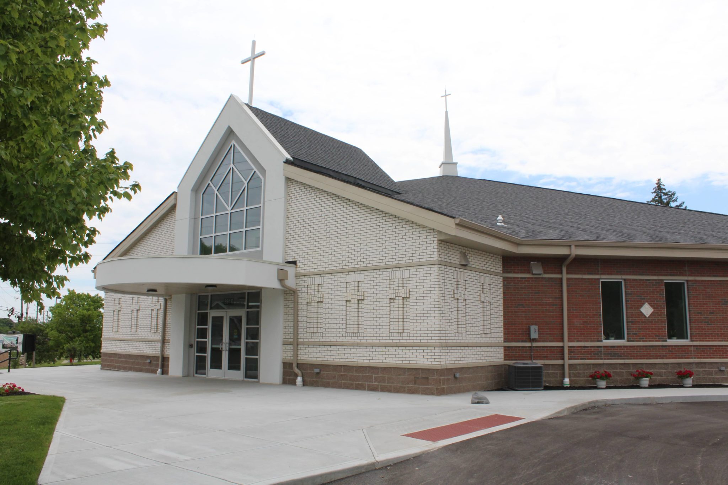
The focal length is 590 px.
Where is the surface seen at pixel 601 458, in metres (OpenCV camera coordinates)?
(3.07, 2.79, 7.56)

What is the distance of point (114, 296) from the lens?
25.4m

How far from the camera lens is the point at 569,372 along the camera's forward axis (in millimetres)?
16328

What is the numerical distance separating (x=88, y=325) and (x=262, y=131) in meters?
31.9

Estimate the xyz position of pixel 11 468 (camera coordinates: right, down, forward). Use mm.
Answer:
(-3926, 2525, 6531)

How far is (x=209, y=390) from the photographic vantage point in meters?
15.4

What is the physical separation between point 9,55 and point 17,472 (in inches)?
173

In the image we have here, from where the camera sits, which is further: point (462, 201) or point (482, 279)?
point (462, 201)

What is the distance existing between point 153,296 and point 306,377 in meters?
9.35

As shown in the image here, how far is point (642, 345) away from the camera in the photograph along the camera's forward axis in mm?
16656

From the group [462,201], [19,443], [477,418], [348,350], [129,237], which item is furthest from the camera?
[129,237]

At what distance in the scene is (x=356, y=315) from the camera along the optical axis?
15750mm

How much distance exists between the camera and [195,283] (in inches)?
640

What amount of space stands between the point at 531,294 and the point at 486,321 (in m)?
1.76

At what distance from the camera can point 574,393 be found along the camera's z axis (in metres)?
14.7

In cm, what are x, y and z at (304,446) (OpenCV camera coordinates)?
(-81, 277, 796)

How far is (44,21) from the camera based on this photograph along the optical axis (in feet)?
22.9

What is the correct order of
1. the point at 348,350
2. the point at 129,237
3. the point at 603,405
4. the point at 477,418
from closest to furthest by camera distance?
the point at 477,418 → the point at 603,405 → the point at 348,350 → the point at 129,237

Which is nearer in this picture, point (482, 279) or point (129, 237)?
point (482, 279)

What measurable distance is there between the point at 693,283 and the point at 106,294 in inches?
908

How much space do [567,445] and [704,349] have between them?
435 inches

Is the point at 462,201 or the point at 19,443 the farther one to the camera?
the point at 462,201

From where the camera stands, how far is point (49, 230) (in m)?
6.77
